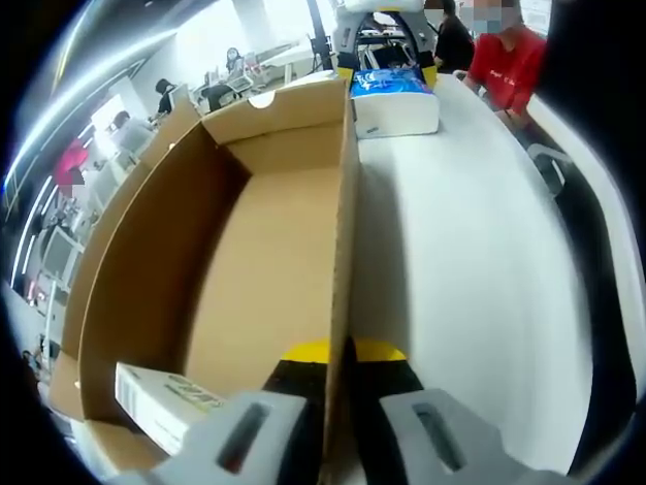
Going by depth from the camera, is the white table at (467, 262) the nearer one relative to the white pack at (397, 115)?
yep
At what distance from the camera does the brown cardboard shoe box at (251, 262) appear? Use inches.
6.9
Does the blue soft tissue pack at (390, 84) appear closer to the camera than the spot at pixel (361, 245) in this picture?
nope
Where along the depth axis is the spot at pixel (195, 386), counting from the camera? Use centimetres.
12.0
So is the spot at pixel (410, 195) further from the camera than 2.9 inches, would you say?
yep
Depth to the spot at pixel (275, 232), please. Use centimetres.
18.7
